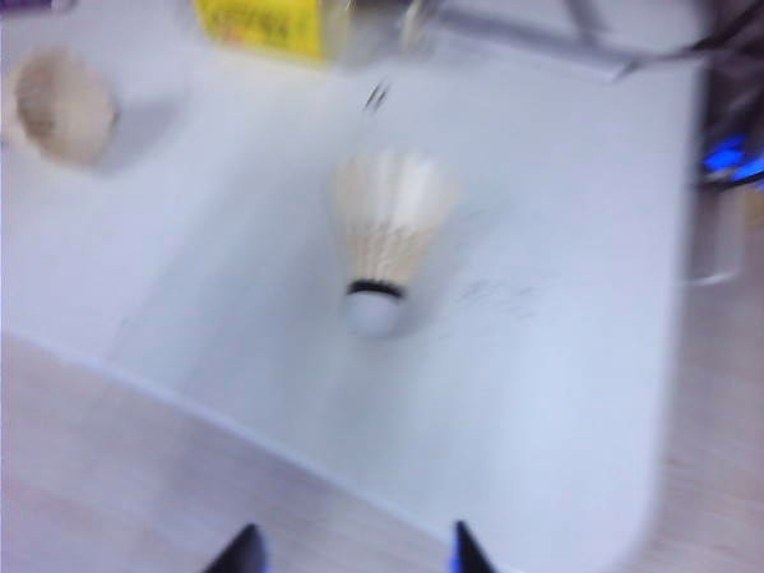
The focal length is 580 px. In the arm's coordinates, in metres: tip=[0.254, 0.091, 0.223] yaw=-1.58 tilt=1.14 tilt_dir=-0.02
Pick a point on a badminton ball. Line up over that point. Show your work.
Badminton ball: pixel (58, 102)
Going straight down, the gripper lands: below the picture
Gap right in the picture ≈ -0.195 m
Gap up in the picture ≈ 0.251 m
Picture right, in the arm's axes = (cos(yaw), sin(yaw)) = (cos(-1.58), sin(-1.58)) = (-0.009, -1.000)
Picture up, in the arm's axes = (-sin(yaw), cos(yaw)) = (1.000, -0.009)
Move = gap right × picture right + gap up × picture up = -0.195 × (-0.009, -1.000) + 0.251 × (1.000, -0.009) = (0.253, 0.193) m
Target = tip + move = (0.254, 0.091) + (0.253, 0.193) = (0.507, 0.284) m
Distance to move = √(0.253² + 0.193²) = 0.318 m
Lined up already (within 0.02 m)? 0.318 ≥ 0.02, so no
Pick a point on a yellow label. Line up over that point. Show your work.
Yellow label: pixel (273, 24)
Going straight down, the gripper lands: below the picture
Gap right in the picture ≈ -0.083 m
Gap up in the picture ≈ 0.321 m
Picture right, in the arm's axes = (cos(yaw), sin(yaw)) = (cos(-1.58), sin(-1.58)) = (-0.009, -1.000)
Picture up, in the arm's axes = (-sin(yaw), cos(yaw)) = (1.000, -0.009)
Move = gap right × picture right + gap up × picture up = -0.083 × (-0.009, -1.000) + 0.321 × (1.000, -0.009) = (0.322, 0.080) m
Target = tip + move = (0.254, 0.091) + (0.322, 0.080) = (0.576, 0.171) m
Distance to move = √(0.322² + 0.080²) = 0.332 m
Lined up already (within 0.02 m)? 0.332 ≥ 0.02, so no
